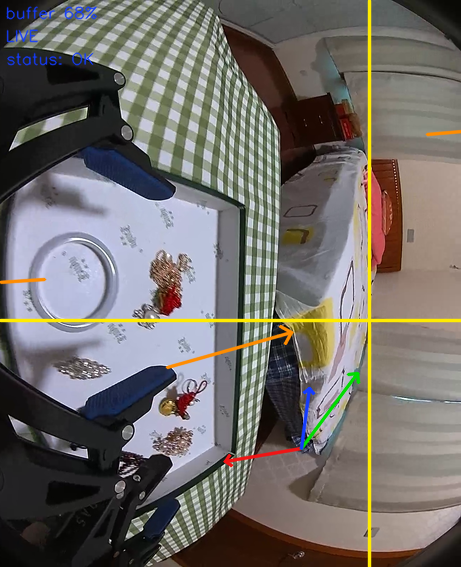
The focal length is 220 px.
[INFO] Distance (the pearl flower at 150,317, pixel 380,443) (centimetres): 167.1
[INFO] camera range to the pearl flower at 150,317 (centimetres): 17.8
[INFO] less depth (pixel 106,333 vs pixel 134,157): pixel 134,157
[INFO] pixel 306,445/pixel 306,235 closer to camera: pixel 306,235
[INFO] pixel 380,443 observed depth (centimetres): 91.5
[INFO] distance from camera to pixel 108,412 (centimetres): 6.3
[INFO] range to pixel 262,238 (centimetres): 35.3
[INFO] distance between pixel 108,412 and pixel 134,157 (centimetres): 10.2
